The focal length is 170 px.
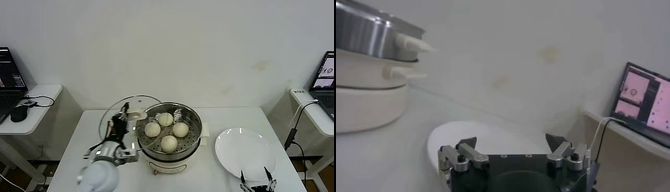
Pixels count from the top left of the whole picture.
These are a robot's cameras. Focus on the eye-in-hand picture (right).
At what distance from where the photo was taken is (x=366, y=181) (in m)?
0.238

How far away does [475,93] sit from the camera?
2.347 ft

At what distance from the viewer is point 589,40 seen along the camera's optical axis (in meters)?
0.713

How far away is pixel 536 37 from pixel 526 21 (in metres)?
0.075

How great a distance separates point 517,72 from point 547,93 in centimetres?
16.0

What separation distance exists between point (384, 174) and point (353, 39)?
209mm

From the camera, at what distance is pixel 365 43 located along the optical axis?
0.882ft

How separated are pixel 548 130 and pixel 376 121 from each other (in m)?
0.634

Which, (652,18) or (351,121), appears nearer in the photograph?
(351,121)

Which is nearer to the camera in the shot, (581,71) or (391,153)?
(391,153)

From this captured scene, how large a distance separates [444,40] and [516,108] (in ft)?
1.305

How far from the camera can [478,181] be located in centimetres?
13.1

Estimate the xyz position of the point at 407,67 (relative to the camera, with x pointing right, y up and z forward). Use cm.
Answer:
(-19.6, 6.4, 34.5)

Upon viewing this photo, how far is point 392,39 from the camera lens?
0.987 feet

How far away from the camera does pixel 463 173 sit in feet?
0.463

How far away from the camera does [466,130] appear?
46.2cm

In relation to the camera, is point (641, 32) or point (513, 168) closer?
point (513, 168)

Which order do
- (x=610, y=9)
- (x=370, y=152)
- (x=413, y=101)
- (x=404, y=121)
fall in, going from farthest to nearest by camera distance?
(x=610, y=9)
(x=413, y=101)
(x=404, y=121)
(x=370, y=152)

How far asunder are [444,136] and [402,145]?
0.085 meters

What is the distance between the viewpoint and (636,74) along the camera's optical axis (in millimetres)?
747

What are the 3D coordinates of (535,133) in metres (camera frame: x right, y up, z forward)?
(0.125, -0.138, 0.699)

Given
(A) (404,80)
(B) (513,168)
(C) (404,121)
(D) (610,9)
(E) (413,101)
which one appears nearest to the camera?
(B) (513,168)

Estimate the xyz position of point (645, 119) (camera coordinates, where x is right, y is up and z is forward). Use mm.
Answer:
(624, -88, 751)
